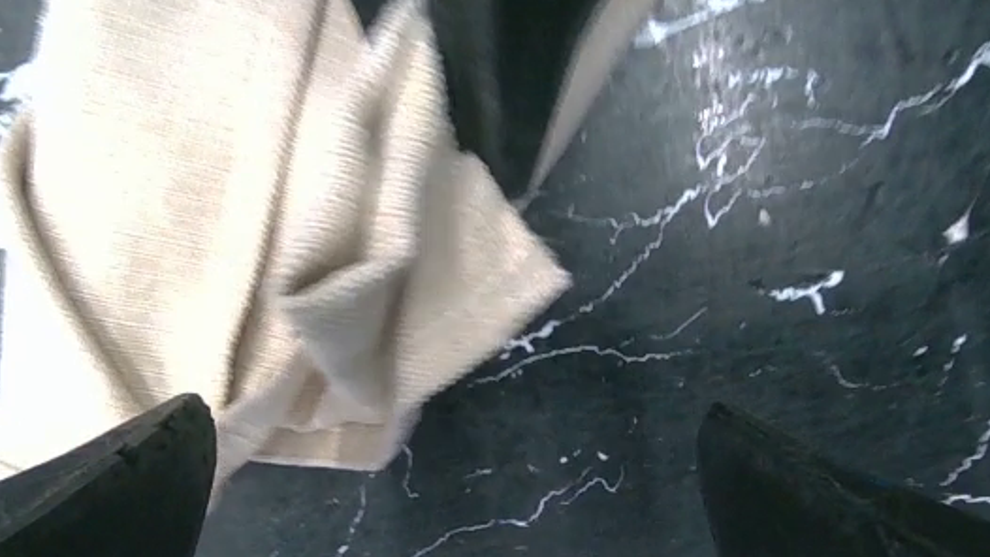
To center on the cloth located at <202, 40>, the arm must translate left.
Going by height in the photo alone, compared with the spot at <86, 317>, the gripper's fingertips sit lower.
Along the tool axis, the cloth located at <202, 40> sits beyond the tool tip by 0.073 meters.
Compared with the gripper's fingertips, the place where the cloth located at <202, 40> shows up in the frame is higher.
